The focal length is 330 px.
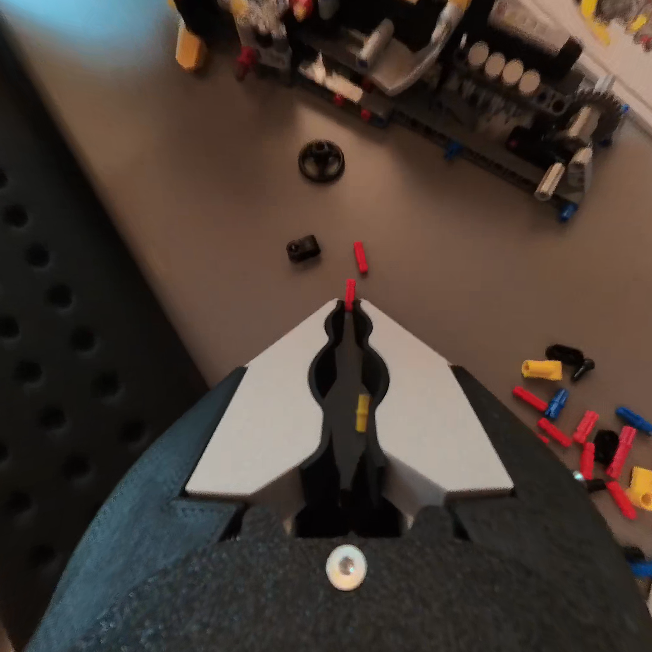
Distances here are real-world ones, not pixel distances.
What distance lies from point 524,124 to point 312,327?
14.5 cm

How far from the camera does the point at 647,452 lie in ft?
0.445

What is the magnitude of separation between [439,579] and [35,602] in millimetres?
156

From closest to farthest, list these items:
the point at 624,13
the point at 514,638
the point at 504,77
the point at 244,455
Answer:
the point at 514,638, the point at 244,455, the point at 504,77, the point at 624,13

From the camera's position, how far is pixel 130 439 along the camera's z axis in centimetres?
13.5

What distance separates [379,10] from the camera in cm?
16.0

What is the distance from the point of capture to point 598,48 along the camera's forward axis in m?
0.177

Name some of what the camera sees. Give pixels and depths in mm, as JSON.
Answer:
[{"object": "table", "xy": [450, 284], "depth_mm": 159}, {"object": "black connector", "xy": [303, 248], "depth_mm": 160}, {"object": "small red pin", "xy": [350, 288], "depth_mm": 157}, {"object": "half-built Lego model", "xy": [407, 48], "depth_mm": 165}]

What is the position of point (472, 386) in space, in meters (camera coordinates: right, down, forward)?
(0.039, 0.016, 0.085)

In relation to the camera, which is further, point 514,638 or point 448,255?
point 448,255

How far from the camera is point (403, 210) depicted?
0.169m

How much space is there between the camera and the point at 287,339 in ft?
0.357

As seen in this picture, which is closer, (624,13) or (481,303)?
(481,303)

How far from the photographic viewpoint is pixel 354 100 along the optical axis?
0.564ft

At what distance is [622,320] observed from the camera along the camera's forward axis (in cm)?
14.9

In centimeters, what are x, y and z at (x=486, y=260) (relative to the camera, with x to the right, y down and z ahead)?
(8.0, -3.2, 16.0)

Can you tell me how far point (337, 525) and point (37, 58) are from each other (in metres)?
0.289

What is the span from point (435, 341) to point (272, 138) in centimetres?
13.6
